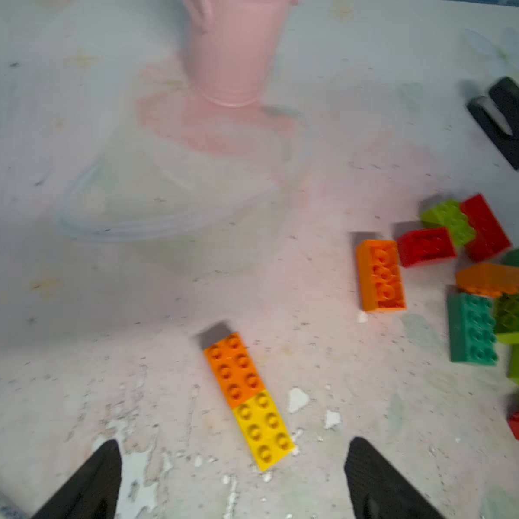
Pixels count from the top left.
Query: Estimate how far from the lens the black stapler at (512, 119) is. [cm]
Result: 34.4 centimetres
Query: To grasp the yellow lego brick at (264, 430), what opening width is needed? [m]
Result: 0.031 metres
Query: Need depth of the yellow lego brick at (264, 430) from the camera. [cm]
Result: 22.7 centimetres
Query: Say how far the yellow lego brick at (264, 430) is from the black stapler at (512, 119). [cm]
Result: 43.6 centimetres
